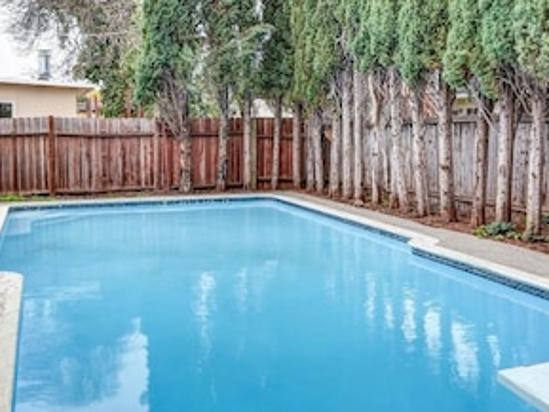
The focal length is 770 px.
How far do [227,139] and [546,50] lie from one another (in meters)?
10.6

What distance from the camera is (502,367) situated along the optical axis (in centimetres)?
540

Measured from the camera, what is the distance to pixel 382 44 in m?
12.7

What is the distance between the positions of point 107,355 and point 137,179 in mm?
12128

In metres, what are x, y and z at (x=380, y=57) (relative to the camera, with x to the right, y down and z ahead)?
(1.78, -2.45, 12.87)

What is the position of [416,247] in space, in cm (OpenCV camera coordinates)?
(182, 53, 970)

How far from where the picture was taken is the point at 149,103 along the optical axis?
1772 centimetres

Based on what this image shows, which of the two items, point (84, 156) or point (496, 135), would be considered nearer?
point (496, 135)

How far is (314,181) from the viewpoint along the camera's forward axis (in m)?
17.5

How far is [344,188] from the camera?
52.0 feet

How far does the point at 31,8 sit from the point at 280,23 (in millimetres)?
13417

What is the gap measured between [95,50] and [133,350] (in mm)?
20407

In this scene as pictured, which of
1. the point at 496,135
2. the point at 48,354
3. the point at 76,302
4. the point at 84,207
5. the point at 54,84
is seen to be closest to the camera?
the point at 48,354

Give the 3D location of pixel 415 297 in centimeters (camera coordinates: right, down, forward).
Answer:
(145, 94, 781)

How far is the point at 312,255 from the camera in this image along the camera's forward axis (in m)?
10.5

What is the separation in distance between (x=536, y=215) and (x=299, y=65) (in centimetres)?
794

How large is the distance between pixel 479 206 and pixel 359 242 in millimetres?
1848

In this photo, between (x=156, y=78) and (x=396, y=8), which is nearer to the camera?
(x=396, y=8)

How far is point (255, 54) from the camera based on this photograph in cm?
1698

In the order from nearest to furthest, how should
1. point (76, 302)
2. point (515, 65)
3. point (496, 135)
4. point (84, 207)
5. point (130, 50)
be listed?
point (76, 302)
point (515, 65)
point (496, 135)
point (84, 207)
point (130, 50)

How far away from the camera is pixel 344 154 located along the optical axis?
51.7 ft

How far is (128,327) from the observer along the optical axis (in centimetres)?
698

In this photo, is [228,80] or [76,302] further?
[228,80]
